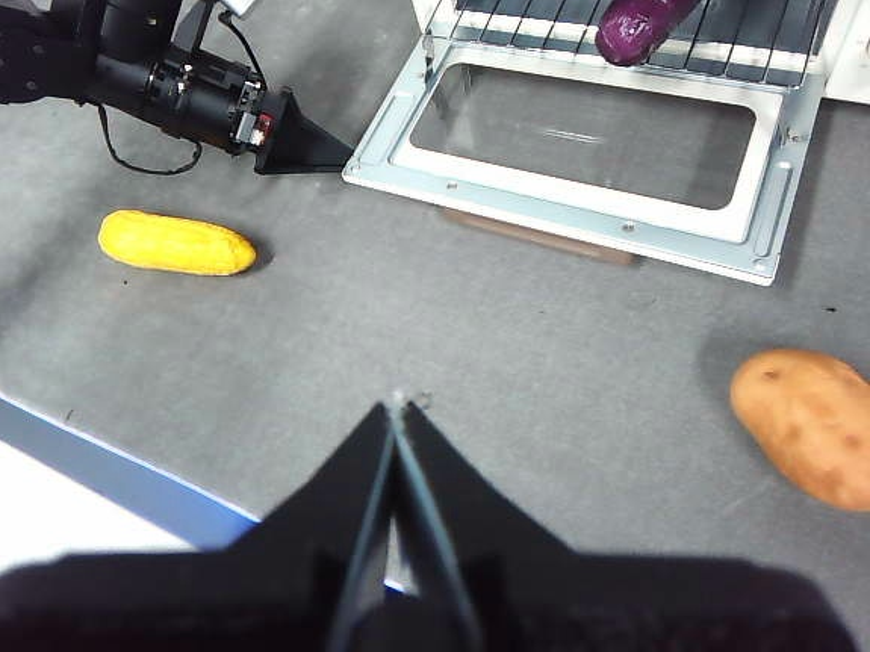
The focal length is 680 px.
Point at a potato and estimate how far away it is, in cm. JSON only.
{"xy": [801, 401], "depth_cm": 35.2}
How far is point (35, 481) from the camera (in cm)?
50.2
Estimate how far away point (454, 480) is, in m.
0.098
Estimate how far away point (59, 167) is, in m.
0.638
